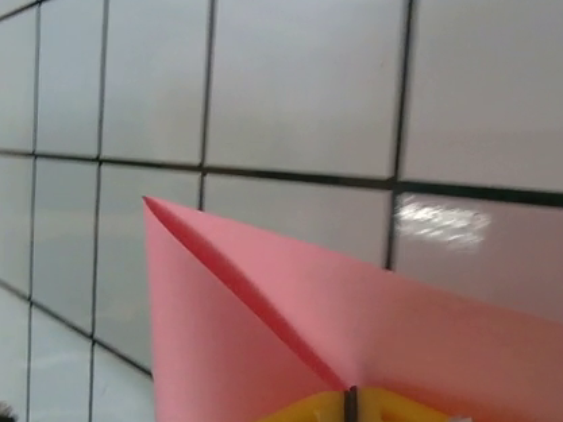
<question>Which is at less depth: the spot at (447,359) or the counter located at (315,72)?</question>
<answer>Closer: the spot at (447,359)</answer>
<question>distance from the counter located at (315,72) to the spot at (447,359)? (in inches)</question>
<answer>My estimate is 4.8 in.</answer>
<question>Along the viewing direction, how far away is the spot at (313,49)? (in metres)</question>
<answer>It's 0.180 m away.</answer>
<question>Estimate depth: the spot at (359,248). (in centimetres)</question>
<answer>Roughly 16.5 cm.</answer>
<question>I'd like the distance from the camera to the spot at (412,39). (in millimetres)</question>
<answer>It's 151 mm away.</answer>
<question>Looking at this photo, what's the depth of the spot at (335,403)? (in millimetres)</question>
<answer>That's 82 mm.</answer>
